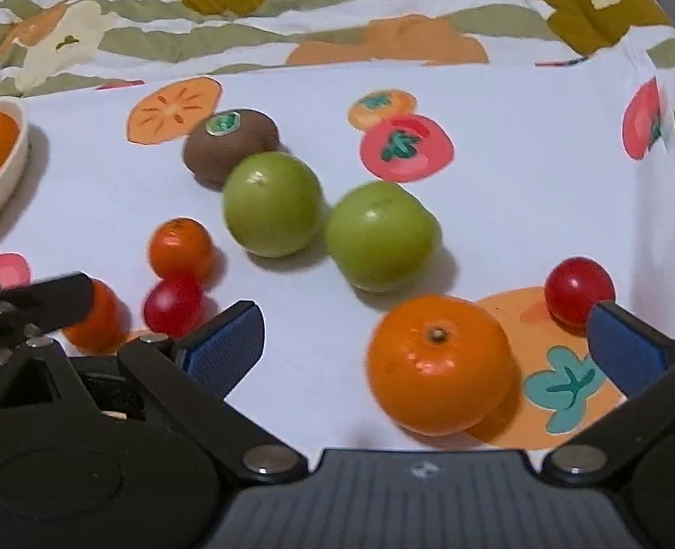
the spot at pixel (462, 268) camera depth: 26 centimetres.
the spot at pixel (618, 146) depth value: 29 centimetres.
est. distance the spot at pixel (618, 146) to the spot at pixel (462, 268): 13 centimetres.
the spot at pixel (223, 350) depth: 12 centimetres.
